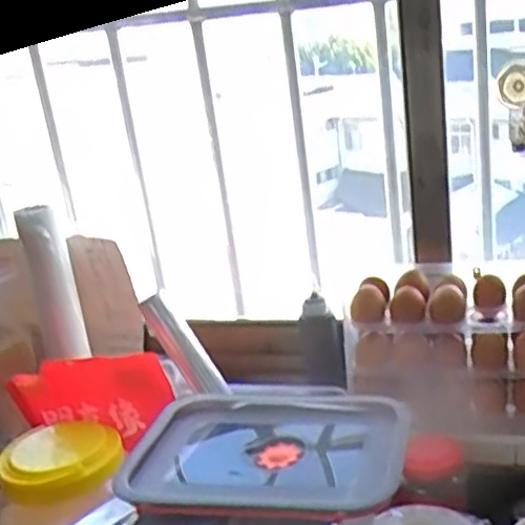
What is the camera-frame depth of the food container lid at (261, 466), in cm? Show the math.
Edge pixels: (127, 455), (404, 461)
Actual size across the line of sight: about 22.6 cm
Size in pixels = sqrt((404 - 127)^2 + (461 - 455)^2) = 277 px
Focal length: about 730 px
Distance from the camera = focal length * actual size / size in pixels = 730 * 22.6 / 277 = 59.6 cm
